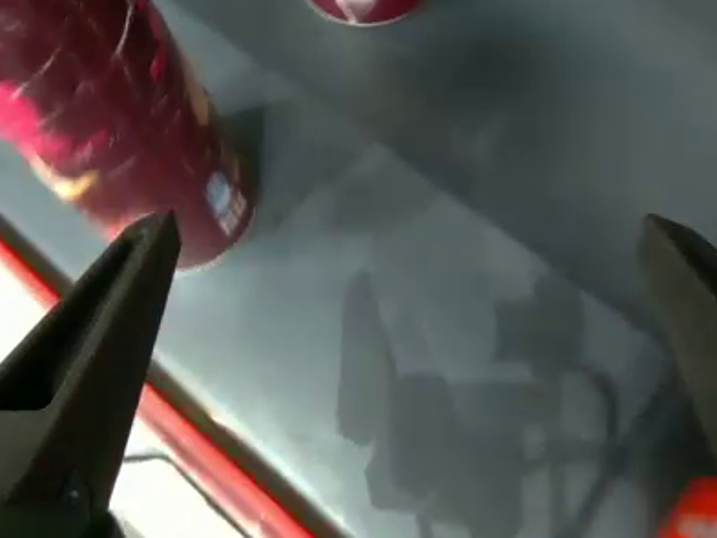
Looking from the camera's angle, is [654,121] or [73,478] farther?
[654,121]

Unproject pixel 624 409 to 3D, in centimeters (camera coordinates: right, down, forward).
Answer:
(10.8, 5.7, 24.1)

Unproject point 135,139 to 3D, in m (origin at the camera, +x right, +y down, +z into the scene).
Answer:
(-0.066, -0.039, 0.178)

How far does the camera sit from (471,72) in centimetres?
29.7

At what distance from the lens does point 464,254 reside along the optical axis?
0.264 m

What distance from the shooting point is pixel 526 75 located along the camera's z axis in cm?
29.6

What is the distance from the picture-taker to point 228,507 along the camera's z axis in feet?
0.814

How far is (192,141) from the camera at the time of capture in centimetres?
20.3

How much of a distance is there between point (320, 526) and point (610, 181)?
0.197 meters

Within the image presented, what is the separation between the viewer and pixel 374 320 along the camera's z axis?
10.03 inches

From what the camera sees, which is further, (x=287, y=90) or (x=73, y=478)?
(x=287, y=90)

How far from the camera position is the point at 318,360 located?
0.818 feet

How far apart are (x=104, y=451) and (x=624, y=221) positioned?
0.245 m

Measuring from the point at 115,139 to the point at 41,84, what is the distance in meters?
0.030

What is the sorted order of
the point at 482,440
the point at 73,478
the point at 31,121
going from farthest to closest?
the point at 482,440 > the point at 31,121 > the point at 73,478

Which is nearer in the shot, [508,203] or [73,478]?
[73,478]

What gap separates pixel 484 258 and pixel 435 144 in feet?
0.200

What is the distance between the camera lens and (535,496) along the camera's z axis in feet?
0.755

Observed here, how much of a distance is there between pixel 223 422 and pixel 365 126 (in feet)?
0.489

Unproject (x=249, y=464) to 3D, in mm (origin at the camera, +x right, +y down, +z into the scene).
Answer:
(-43, 77, 240)

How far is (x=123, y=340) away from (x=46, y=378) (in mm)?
13

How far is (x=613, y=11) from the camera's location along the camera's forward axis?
0.307 meters

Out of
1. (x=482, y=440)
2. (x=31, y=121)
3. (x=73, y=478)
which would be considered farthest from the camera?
(x=482, y=440)
